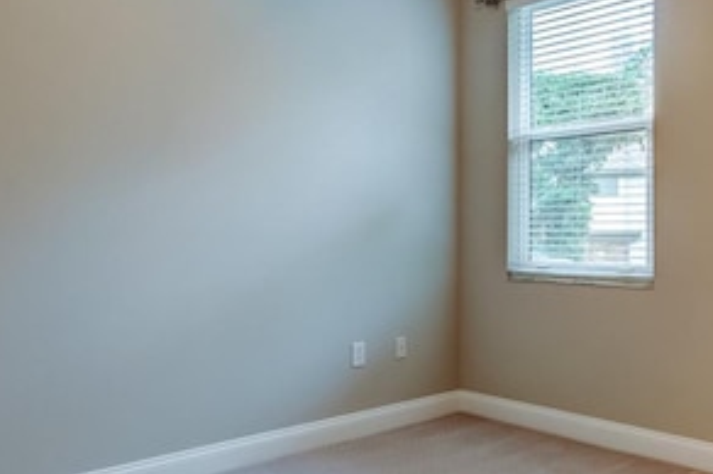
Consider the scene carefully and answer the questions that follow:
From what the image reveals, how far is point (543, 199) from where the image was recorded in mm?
3659

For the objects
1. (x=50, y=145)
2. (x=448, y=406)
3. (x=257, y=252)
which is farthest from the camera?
(x=448, y=406)

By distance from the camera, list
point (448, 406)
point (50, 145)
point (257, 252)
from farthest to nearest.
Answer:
point (448, 406)
point (257, 252)
point (50, 145)

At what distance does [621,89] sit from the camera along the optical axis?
10.8ft

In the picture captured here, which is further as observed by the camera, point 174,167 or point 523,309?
point 523,309

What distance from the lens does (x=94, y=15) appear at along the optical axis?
2884 millimetres

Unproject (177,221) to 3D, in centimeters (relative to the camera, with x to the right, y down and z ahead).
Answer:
(-69, -7, 311)

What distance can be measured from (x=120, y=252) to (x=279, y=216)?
2.31 ft

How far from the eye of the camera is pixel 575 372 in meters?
3.47

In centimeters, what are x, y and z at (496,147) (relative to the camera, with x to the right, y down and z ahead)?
(74, -47, 385)

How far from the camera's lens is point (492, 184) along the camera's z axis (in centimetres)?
389

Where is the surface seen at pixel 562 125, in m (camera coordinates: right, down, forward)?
(1.01, -0.54, 3.54)

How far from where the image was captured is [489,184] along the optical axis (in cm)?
390

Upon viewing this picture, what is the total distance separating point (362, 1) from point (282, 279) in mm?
1390

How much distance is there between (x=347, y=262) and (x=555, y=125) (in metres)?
1.21

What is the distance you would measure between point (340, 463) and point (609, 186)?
5.59 feet

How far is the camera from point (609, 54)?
332 cm

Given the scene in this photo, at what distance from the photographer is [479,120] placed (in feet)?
12.9

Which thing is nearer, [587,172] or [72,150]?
[72,150]

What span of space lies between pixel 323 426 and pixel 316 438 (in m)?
0.06

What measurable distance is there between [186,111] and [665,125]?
199 centimetres

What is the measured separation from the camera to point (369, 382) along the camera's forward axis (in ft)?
12.2

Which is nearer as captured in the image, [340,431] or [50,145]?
[50,145]
